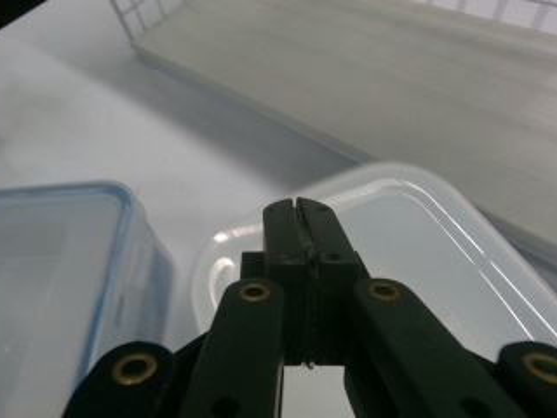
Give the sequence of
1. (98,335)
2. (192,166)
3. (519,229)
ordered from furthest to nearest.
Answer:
(192,166), (519,229), (98,335)

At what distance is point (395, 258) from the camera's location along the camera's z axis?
0.673ft

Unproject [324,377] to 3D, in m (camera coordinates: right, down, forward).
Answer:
(0.022, 0.080, 0.182)

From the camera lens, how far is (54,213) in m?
0.169

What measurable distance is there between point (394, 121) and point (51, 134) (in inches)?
10.61

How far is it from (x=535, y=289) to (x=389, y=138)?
4.33 inches

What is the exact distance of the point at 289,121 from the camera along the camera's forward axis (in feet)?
0.850

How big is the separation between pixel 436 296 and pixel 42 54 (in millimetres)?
420

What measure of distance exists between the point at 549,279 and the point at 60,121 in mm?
360

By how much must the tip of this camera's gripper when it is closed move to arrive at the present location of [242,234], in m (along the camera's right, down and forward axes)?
(-0.026, 0.009, 0.115)

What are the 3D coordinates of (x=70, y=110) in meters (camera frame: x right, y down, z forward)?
(-0.181, -0.086, 0.319)

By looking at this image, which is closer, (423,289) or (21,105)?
(423,289)

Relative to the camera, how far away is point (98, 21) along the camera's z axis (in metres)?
0.393

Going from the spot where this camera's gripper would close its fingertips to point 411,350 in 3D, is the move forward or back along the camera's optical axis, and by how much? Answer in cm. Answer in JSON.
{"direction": "back", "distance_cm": 5.5}

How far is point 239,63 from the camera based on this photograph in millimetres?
295

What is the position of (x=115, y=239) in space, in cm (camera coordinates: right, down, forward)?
(-6.8, 1.3, 15.6)

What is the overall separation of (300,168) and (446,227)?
95 mm

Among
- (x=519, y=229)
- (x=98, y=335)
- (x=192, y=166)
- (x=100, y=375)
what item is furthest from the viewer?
(x=192, y=166)

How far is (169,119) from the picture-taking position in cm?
29.4

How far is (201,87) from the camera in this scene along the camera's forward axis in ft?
1.012

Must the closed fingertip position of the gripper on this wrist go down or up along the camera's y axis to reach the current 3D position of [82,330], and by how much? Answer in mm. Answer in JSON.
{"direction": "down", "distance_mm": 38}

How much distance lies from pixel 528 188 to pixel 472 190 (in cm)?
2.7

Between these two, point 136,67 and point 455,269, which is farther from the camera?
point 136,67

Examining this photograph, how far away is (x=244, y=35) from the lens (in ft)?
1.028

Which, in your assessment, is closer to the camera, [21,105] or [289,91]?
[289,91]

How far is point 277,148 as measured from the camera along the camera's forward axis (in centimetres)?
26.1

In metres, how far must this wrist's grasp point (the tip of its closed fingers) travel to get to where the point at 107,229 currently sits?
0.091
